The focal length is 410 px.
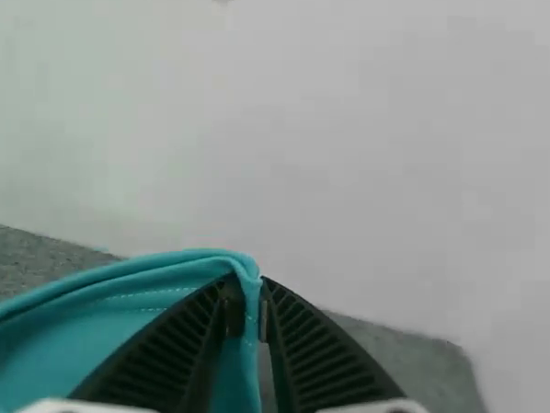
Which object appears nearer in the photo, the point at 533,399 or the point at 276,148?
the point at 276,148

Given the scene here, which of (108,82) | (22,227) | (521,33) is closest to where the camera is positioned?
(521,33)

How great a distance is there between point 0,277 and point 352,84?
1.340 ft

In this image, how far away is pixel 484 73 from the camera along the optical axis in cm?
38.0

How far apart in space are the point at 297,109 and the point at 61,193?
289 mm

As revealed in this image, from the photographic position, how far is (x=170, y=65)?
0.40m

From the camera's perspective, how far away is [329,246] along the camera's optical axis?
539 mm

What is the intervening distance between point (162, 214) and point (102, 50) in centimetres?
19.7

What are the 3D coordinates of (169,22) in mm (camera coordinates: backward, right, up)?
(-375, -94, 165)

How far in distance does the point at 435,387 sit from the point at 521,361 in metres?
0.12

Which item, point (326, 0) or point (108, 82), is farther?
point (108, 82)

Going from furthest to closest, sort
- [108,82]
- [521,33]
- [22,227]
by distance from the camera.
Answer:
[22,227] → [108,82] → [521,33]

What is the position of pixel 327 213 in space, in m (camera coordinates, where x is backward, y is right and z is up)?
(-0.504, 0.064, -0.009)

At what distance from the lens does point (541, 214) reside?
0.48 meters

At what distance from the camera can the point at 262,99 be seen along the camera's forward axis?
1.372ft

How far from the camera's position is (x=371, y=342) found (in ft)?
1.83

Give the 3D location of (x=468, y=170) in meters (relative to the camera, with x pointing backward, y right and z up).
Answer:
(-0.449, 0.210, 0.039)

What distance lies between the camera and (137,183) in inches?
18.92

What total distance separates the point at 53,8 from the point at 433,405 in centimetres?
59.9

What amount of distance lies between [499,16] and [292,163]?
0.23 meters

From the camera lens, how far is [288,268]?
0.57 metres

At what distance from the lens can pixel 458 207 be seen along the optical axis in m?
0.48
